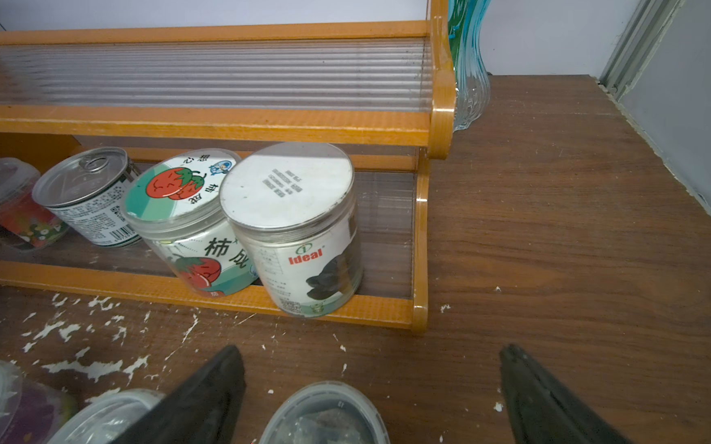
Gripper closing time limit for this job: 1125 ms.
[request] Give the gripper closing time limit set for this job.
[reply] 1125 ms
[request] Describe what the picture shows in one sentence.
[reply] Several cans and clear-sided containers sit on a low orange-brown wooden shelf on a worn brown surface, with more containers and two dark gripper fingers in the foreground.
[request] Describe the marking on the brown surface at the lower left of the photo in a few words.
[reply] Pale, irregular patches of chipped finish
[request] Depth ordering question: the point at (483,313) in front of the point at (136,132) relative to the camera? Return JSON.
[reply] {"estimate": false}
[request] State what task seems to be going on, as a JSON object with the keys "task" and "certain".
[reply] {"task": "picking up or arranging containers on or near a small shelf", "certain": false}
